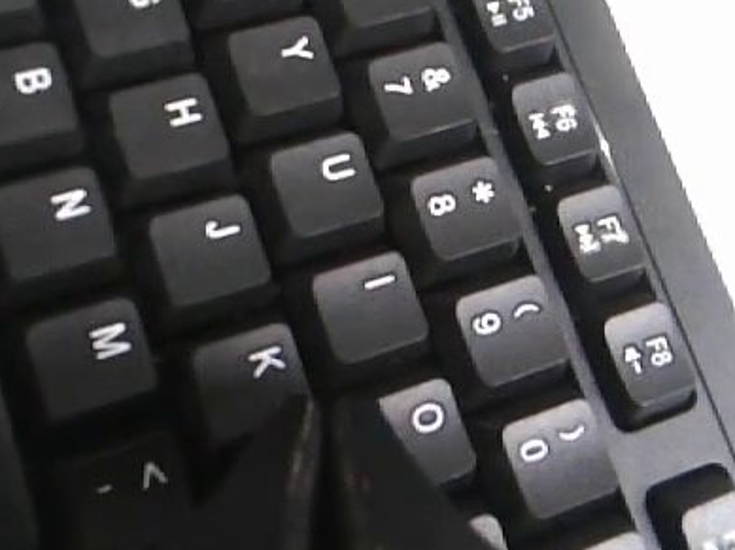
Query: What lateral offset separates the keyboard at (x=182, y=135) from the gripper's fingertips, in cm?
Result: left by 2.0
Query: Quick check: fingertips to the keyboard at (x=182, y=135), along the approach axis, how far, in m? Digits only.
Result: 0.029
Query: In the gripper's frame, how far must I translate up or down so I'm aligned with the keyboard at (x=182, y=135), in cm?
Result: up by 4.3
